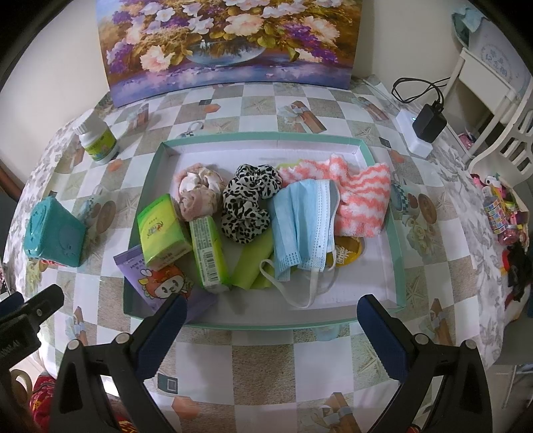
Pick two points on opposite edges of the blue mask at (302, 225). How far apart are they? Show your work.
Actual span ~ 12.6 cm
Opposite edges: (292, 305), (309, 179)
Apparent span = sqrt((309 - 292)**2 + (305 - 179)**2) = 127 px
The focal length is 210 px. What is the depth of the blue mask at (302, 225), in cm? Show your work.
Distance = focal length * actual span / apparent span = 210 * 12.6 / 127 = 20.8 cm
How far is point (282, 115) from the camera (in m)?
0.303
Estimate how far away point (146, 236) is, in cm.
16.9
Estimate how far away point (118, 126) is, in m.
0.310
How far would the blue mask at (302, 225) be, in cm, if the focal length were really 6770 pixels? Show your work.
Distance = focal length * actual span / apparent span = 6770 * 12.6 / 127 = 671.7 cm
